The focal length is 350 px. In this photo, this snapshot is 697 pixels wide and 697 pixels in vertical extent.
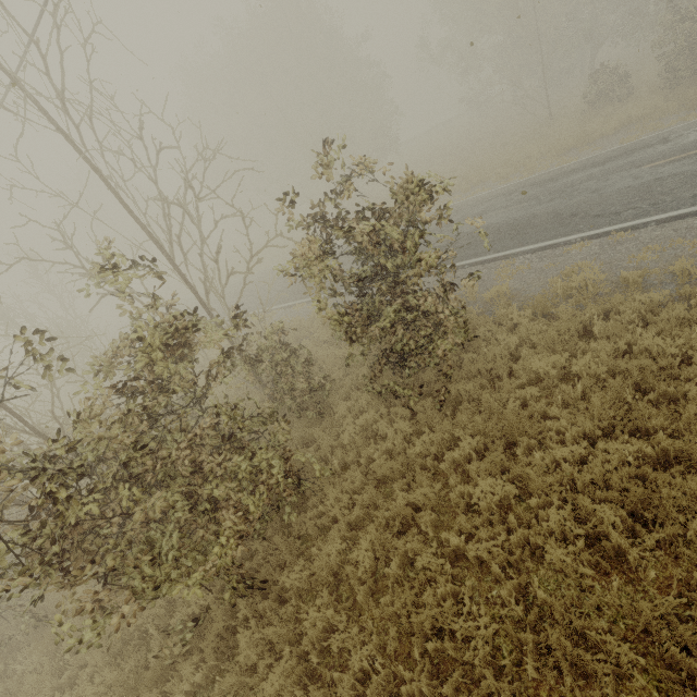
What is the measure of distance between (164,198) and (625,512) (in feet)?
35.0

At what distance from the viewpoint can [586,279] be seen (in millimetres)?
8133

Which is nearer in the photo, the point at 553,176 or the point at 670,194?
the point at 670,194

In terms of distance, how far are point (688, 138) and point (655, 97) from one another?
7274 mm

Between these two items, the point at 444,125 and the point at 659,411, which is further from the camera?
the point at 444,125

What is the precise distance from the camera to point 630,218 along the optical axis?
980cm

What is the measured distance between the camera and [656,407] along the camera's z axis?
5836 mm

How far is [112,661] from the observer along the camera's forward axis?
661 cm

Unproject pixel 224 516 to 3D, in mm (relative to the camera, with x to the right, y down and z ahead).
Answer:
(-1862, 2535, 5250)

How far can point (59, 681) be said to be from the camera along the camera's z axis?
6.75m

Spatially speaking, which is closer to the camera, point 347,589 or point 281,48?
point 347,589

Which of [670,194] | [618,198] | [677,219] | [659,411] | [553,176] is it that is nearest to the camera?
[659,411]

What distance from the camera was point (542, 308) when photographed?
8523 millimetres

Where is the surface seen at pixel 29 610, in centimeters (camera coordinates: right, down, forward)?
(-697, 573, 762)

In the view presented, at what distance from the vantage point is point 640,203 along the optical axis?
10.1 metres

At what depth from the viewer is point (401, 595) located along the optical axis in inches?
209

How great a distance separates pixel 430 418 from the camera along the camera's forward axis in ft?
24.5

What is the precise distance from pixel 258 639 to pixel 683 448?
23.2ft

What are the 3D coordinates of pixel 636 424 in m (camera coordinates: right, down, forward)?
(4.45, 1.17, 5.38)

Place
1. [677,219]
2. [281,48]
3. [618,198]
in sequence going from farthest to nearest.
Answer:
[281,48], [618,198], [677,219]

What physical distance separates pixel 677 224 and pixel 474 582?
9992mm

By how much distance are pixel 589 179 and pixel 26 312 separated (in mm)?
27029

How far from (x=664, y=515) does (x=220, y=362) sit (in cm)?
681
